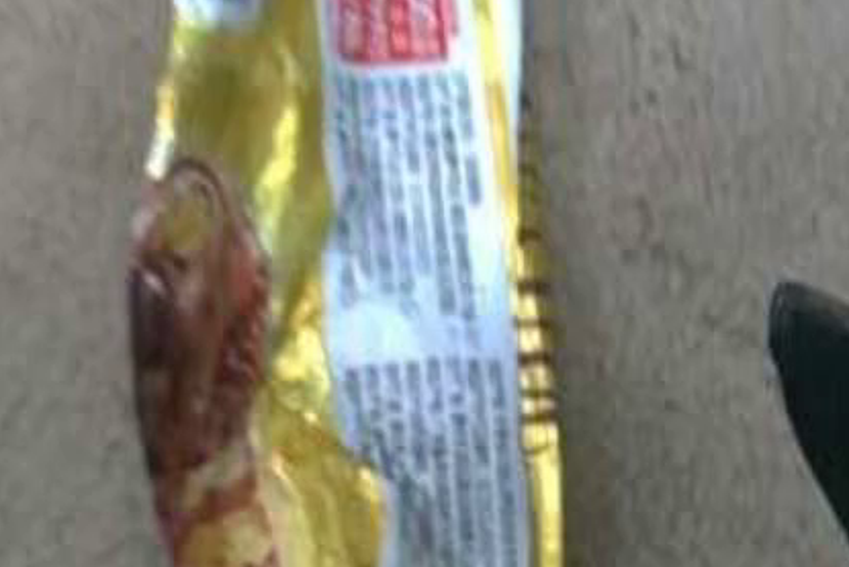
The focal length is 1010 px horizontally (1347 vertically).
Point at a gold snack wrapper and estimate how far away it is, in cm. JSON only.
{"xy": [375, 498], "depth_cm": 16.2}
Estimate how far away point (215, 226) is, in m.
0.170
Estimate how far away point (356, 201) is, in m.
0.176
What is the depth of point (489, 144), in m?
0.178
